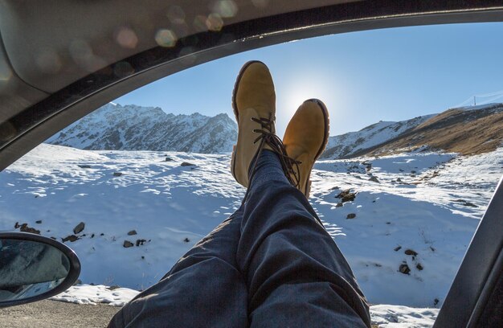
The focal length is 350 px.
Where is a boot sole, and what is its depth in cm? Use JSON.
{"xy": [235, 108], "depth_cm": 81.4}
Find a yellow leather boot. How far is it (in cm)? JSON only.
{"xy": [251, 117], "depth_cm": 74.8}
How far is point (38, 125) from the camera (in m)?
0.386
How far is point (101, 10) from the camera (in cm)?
38.8
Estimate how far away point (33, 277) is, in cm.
38.2
